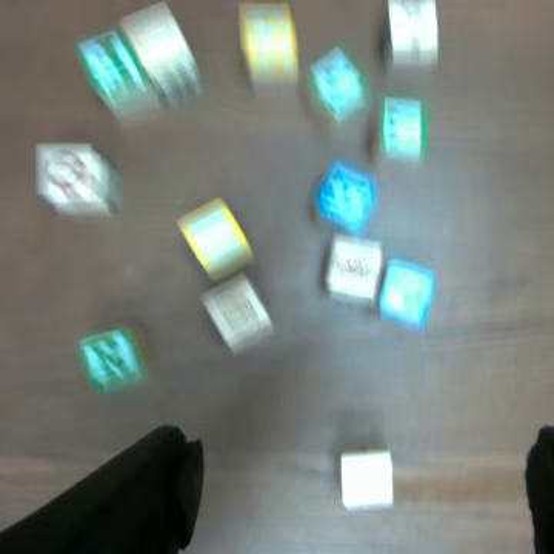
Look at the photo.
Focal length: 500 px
If this photo were printed on clear film and viewed from the front, would the blue-faced cube located at [403, 299] be on the right or left of the green-bordered cube located at [110, 351]?
Right
To push the green-bordered cube located at [110, 351] off the nearer of the photo's left and right edges, which side of it do I poke, left or right?
Right
Suppose the left side of the image were blacked out. Would the blue-faced cube located at [403, 299] be hidden?
No
